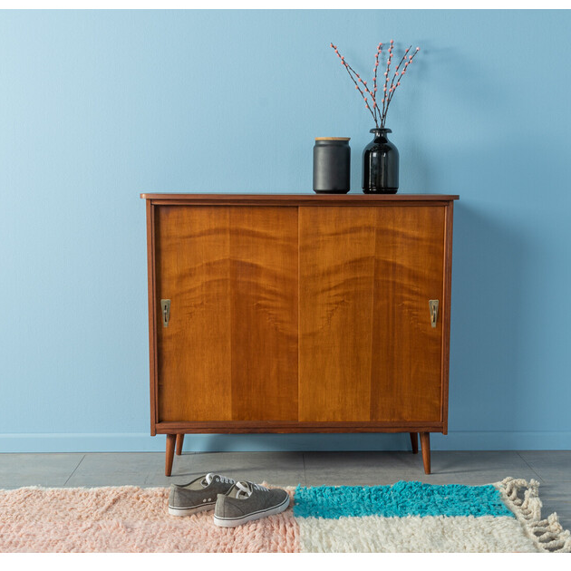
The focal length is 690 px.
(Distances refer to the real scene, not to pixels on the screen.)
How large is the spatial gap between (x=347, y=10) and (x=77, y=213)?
128cm

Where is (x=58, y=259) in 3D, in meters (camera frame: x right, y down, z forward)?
(-0.87, -0.10, 2.67)

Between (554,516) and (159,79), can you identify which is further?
(159,79)

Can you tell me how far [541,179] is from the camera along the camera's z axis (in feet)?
8.67

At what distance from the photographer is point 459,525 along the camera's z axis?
6.65 feet

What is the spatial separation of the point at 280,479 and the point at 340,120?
4.39 ft

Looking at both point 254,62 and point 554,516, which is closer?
point 554,516

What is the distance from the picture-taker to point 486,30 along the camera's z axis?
259cm

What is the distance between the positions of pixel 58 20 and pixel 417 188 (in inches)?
58.4

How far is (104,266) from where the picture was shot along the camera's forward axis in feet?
8.77

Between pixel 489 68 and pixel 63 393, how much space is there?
2.07m

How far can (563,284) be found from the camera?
2.68 m

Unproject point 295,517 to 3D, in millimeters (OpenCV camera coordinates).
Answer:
(29, 701, 2096)

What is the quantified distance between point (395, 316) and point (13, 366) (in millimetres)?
1497

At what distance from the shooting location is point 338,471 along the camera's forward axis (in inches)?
98.1

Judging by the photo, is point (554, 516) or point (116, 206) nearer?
point (554, 516)

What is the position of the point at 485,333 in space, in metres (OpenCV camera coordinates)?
(0.78, 0.19, 2.69)

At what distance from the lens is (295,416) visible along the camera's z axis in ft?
7.72

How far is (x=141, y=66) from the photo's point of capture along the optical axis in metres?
2.60

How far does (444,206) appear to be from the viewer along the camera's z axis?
7.44ft

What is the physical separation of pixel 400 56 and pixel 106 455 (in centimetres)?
189
